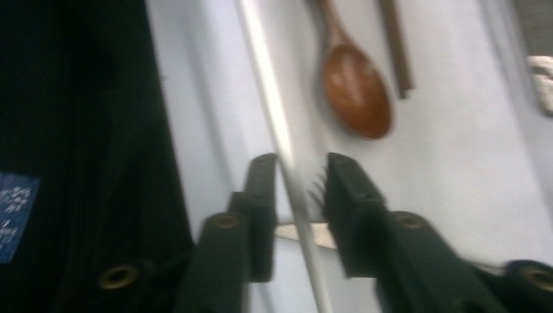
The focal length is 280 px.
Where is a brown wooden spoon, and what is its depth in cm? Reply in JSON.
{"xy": [354, 85], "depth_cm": 16.9}
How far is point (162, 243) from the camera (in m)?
0.198
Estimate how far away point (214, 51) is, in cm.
17.9
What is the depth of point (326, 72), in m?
0.173
